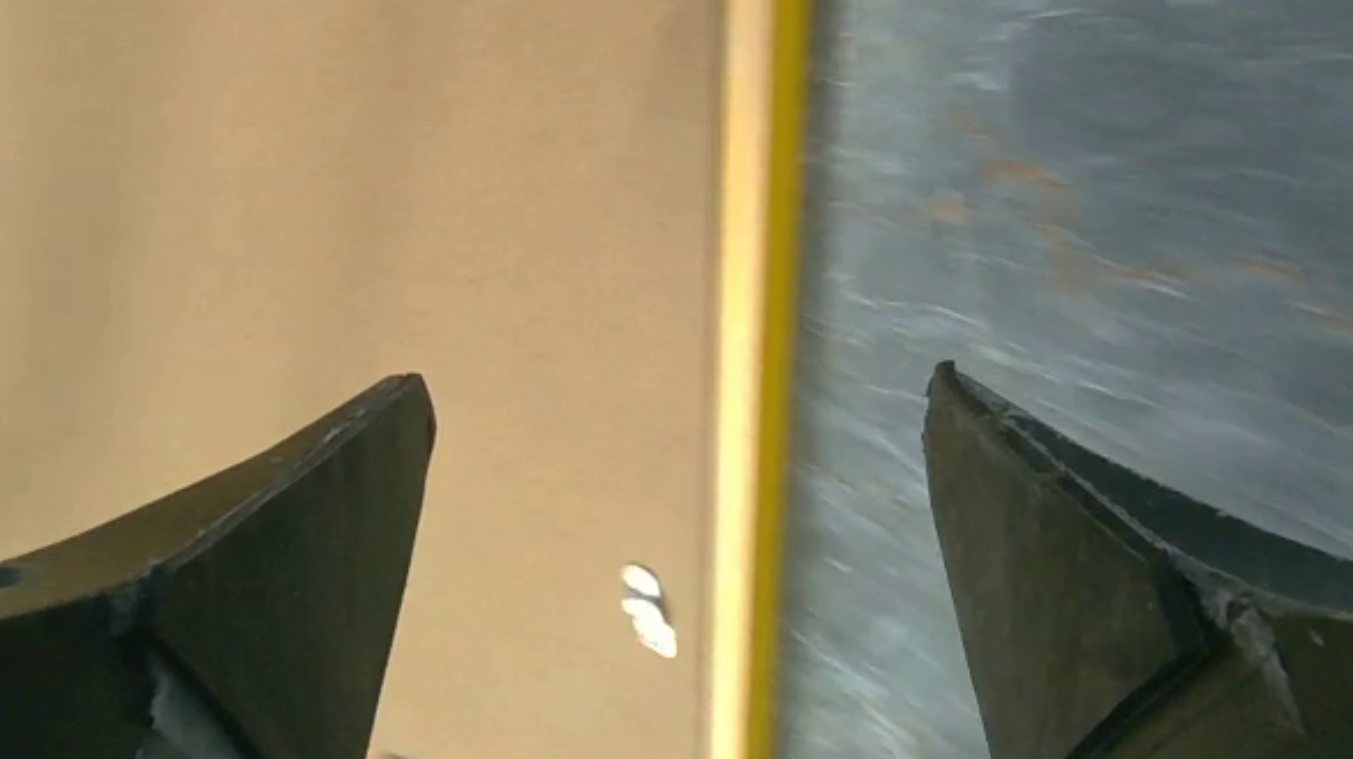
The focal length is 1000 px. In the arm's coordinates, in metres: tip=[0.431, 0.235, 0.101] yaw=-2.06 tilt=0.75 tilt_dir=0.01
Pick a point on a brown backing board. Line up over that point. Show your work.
Brown backing board: pixel (264, 84)
Going straight down, the gripper lands at: (833, 274)
Gap right in the image ≈ -0.167 m
Gap up in the image ≈ 0.039 m
Image right, in the arm's axes = (cos(yaw), sin(yaw)) = (cos(-2.06), sin(-2.06)) = (-0.470, -0.883)
Image up, in the arm's axes = (-sin(yaw), cos(yaw)) = (0.883, -0.470)
Move = gap right * image right + gap up * image up = -0.167 * (-0.470, -0.883) + 0.039 * (0.883, -0.470) = (0.113, 0.129) m
New position = tip + move = (0.431, 0.235) + (0.113, 0.129) = (0.544, 0.364) m
Length of the move = sqrt(0.113^2 + 0.129^2) = 0.171 m
Already lined up (within 0.02 m)? 0.171 >= 0.02, so no
